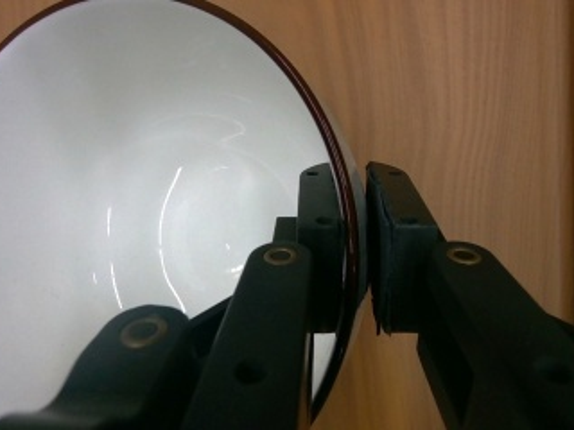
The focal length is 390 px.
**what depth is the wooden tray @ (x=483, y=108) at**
5.7 in

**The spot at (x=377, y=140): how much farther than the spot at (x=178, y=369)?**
3.6 in

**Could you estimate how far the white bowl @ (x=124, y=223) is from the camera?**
6.2 in

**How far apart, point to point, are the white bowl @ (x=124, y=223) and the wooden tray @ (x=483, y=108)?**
5.8 in

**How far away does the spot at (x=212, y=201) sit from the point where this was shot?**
5.8 in

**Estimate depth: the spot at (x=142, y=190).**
6.1 in

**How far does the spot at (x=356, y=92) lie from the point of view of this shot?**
6.0 in

